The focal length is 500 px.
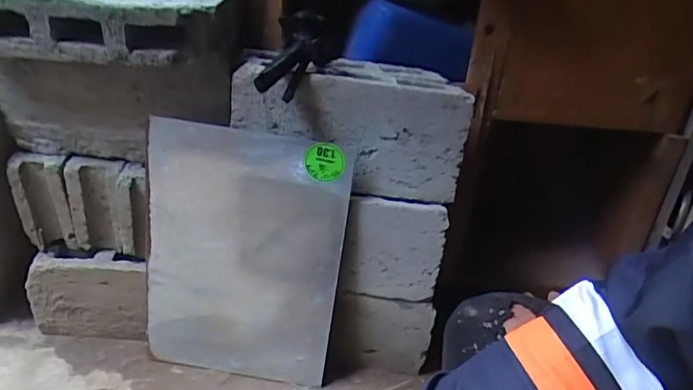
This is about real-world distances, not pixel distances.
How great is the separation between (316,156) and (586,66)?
65.3 centimetres

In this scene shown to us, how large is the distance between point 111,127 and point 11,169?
19.6cm

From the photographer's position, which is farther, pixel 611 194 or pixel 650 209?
pixel 611 194

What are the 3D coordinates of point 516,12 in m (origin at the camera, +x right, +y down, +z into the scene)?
(0.349, -0.374, 1.030)

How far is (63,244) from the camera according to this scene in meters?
1.001

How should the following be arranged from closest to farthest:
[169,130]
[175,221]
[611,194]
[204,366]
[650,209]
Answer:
[169,130] < [175,221] < [204,366] < [650,209] < [611,194]

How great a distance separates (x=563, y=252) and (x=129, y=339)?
1.061 meters

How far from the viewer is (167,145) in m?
0.848

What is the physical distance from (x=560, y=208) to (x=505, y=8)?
548 millimetres

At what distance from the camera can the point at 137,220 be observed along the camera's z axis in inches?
36.41

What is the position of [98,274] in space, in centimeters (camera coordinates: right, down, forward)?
(-48.1, 15.4, 97.5)

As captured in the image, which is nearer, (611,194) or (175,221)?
(175,221)

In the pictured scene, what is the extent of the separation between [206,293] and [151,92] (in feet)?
1.321

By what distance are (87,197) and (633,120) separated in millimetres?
1141

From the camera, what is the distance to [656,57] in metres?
1.056

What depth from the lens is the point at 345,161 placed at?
0.865m

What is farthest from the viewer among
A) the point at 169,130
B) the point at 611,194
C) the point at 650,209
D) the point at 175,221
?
the point at 611,194

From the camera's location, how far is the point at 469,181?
1139mm

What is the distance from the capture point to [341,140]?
0.860 m

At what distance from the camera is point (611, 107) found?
110.5 centimetres

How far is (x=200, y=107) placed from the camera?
88.1 centimetres

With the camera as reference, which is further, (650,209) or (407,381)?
(650,209)

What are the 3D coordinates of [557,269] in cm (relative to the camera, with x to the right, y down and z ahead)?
(55.0, 19.3, 130.7)
